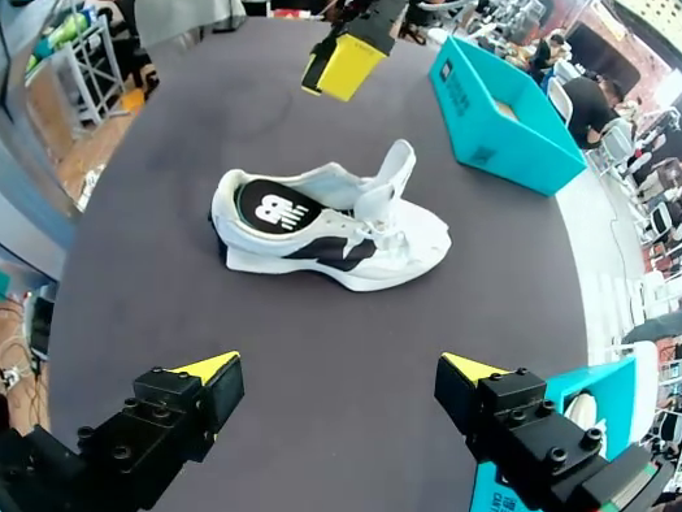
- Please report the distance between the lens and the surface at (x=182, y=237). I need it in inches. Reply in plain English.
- I'd estimate 12.5 inches.
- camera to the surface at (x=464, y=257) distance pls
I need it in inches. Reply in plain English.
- Estimated at 15.4 inches.
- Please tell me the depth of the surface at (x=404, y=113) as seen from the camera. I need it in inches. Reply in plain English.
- Estimated at 19.7 inches.
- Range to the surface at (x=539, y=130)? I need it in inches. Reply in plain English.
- Its depth is about 21.1 inches.
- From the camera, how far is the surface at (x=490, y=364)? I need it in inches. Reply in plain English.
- Approximately 13.1 inches.
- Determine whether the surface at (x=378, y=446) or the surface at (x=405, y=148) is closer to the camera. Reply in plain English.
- The surface at (x=405, y=148), by the look of it.
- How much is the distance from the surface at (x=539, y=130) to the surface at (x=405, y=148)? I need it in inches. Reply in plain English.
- Somewhere around 24.7 inches.
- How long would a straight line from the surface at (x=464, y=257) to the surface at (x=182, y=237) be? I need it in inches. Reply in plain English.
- Around 16.0 inches.
